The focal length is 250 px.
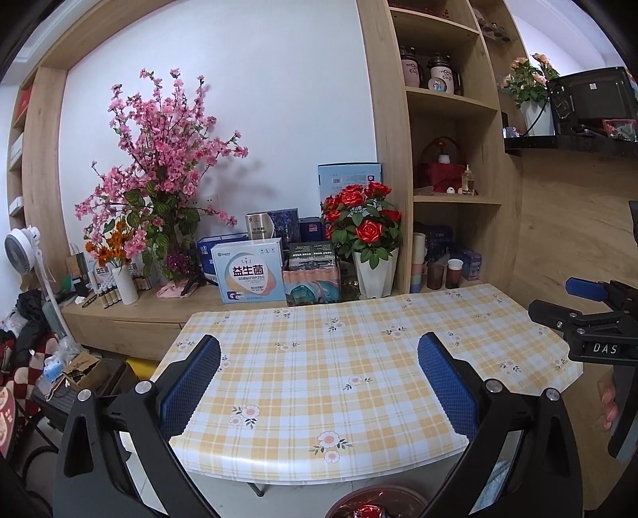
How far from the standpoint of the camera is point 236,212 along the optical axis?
1.120 meters

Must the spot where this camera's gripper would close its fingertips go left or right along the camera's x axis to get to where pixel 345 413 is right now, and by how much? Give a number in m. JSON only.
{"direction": "right", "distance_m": 0.055}

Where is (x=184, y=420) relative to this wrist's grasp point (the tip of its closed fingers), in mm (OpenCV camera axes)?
(-49, 23, -63)

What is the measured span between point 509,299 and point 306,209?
0.957 metres

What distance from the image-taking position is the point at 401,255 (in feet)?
2.833

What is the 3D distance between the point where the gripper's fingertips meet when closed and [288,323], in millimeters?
641

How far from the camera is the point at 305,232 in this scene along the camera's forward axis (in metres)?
1.043

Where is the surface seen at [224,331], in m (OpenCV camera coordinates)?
(-0.293, 0.210, 0.719)

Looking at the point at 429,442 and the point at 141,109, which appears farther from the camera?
the point at 141,109

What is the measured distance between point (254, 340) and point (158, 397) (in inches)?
25.47

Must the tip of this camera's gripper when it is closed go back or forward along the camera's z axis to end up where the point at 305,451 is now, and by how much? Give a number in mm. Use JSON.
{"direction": "forward", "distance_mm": 211}

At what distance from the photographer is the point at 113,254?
0.889 metres

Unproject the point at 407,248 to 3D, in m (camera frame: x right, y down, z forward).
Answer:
(0.309, -0.058, 0.801)

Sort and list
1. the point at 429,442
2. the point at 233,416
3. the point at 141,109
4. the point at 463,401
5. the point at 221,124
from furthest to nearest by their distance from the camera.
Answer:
the point at 221,124 → the point at 141,109 → the point at 233,416 → the point at 429,442 → the point at 463,401

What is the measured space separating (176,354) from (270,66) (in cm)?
124.6

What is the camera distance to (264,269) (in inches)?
35.65

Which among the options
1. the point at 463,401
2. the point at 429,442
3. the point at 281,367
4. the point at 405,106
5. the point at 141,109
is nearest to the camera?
the point at 463,401

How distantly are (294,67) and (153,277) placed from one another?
1311mm

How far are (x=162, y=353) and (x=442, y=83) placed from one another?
1.663m

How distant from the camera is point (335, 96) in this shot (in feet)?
3.063

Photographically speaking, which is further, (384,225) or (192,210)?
(192,210)

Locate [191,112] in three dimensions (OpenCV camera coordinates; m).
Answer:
(-0.605, -0.733, 0.900)

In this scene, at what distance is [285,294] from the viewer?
0.874 metres

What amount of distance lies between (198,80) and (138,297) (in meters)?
1.160

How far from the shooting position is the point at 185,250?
1.065 meters

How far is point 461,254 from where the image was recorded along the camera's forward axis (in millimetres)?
992
